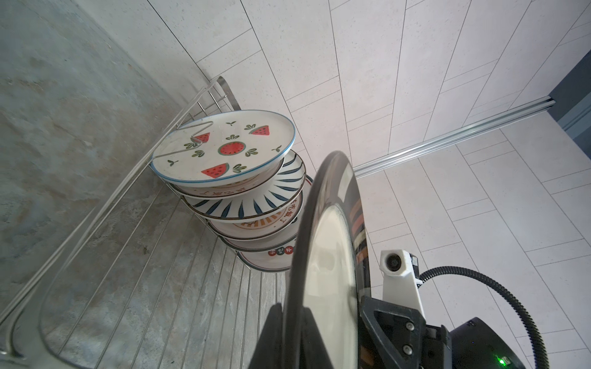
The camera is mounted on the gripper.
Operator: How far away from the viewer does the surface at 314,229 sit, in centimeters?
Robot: approximately 9.2 cm
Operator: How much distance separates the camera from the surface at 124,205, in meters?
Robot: approximately 0.248 m
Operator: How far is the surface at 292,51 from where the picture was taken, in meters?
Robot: approximately 0.404 m
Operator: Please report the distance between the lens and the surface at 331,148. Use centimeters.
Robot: approximately 68.2 cm
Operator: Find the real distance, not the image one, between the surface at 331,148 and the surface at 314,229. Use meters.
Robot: approximately 0.626 m
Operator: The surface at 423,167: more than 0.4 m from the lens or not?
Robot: yes
